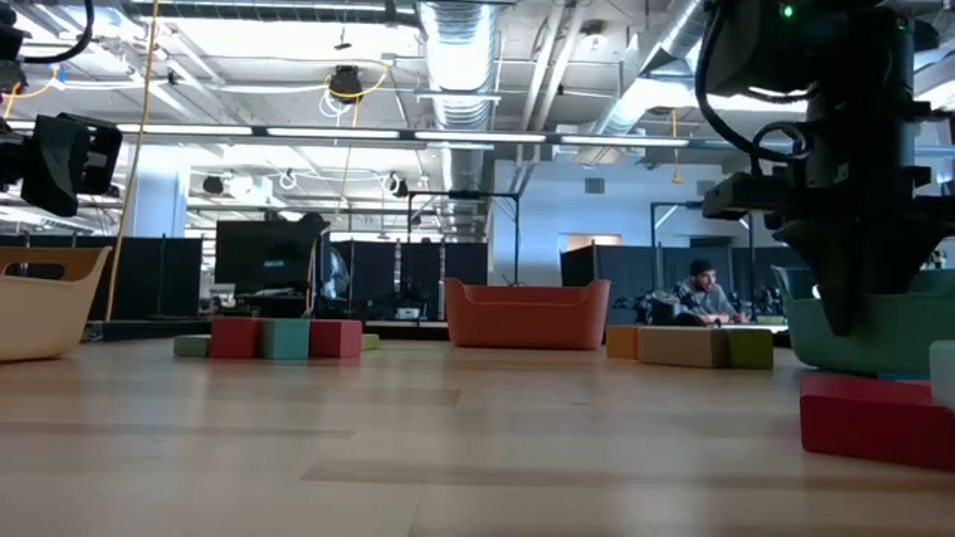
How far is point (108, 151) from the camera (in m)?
0.35
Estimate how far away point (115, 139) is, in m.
0.35
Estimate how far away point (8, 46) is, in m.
0.30
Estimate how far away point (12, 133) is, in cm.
31.7
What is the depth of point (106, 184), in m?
0.37
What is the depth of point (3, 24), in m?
0.30
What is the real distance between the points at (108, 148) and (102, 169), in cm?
1.8
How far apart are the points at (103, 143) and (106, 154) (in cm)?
0.7
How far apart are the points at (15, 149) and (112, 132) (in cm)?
5.5
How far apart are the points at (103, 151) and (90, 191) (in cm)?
3.3
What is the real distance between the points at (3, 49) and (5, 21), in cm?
1.8
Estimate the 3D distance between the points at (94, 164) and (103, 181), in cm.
1.6
